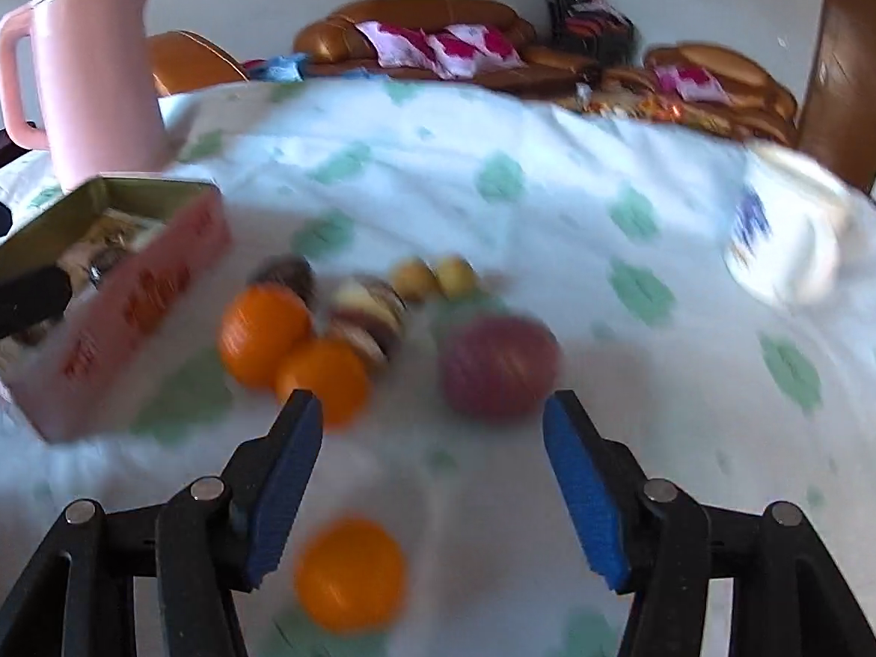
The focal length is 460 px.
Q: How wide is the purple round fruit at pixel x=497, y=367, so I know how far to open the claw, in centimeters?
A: It measures about 4.9 cm.
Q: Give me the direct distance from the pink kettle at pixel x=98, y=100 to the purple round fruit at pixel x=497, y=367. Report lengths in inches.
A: That's roughly 17.1 in.
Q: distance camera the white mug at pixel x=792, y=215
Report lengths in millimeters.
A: 236 mm from the camera.
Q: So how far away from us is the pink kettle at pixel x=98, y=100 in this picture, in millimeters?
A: 333 mm from the camera.
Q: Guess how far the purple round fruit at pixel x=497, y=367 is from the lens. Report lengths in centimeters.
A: The depth is 16.9 cm.
